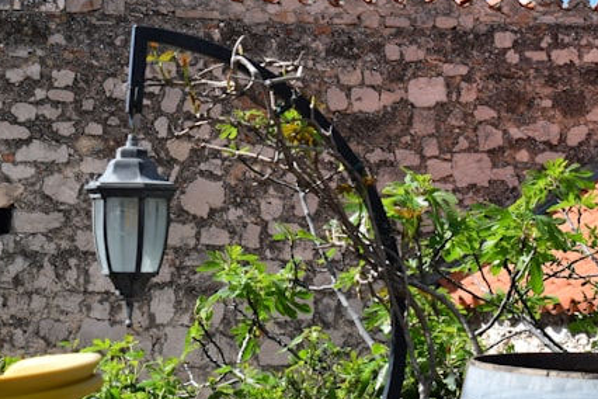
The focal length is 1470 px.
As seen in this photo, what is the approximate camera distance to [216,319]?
7.31 metres

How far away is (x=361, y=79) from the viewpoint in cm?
763

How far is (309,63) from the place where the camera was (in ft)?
24.7

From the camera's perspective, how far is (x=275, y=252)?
7.46 meters

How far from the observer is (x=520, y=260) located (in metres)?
3.87

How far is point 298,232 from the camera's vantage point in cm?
406

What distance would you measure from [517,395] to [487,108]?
5.58 m

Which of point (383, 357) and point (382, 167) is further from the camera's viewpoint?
point (382, 167)

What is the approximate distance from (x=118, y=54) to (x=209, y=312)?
337 cm

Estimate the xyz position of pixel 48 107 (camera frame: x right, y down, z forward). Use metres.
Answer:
(-1.21, -0.44, 7.02)

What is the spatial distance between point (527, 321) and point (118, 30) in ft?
12.4

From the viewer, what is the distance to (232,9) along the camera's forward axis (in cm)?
740

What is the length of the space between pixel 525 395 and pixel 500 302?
4.92ft

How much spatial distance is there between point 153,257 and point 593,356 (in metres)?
1.78

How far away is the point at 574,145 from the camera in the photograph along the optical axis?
8.09 meters

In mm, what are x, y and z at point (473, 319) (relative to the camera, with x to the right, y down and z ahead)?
(512, 353, 4430)

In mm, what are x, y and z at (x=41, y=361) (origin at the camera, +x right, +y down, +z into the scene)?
(-400, 253, 2273)

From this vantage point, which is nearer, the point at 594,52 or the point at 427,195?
the point at 427,195

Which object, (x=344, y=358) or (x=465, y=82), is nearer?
(x=344, y=358)

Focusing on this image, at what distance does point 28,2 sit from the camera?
702 centimetres

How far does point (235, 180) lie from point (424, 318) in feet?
12.4
